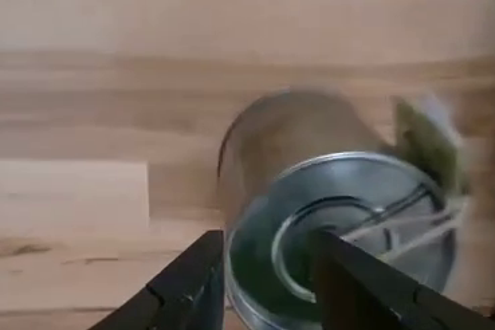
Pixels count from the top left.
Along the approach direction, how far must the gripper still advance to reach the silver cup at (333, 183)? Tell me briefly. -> About 2 centimeters along the axis.
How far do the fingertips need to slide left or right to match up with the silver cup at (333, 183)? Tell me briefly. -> Estimate: 2 centimeters right.
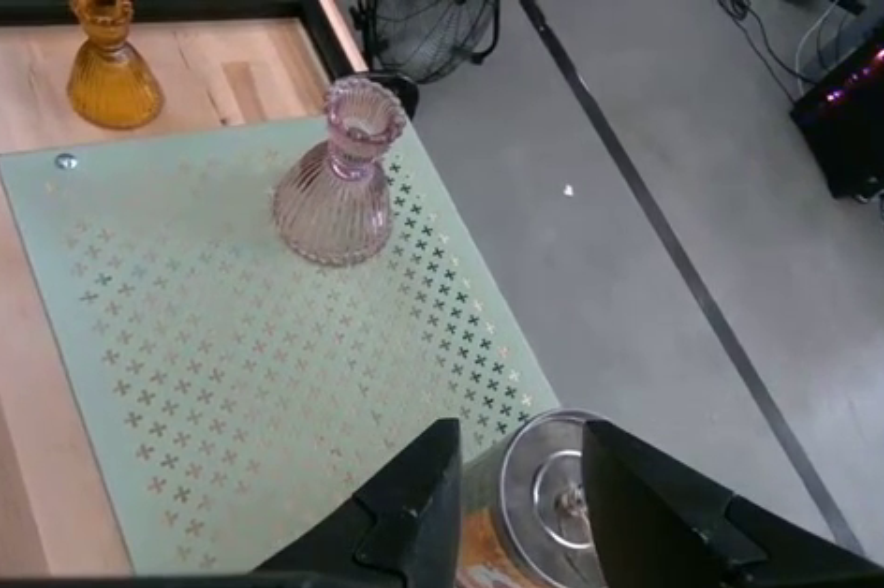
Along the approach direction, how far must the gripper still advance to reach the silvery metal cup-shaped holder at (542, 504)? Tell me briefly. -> About 10 centimeters along the axis.
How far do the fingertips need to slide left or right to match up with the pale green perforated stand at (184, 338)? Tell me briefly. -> Estimate: 15 centimeters left.
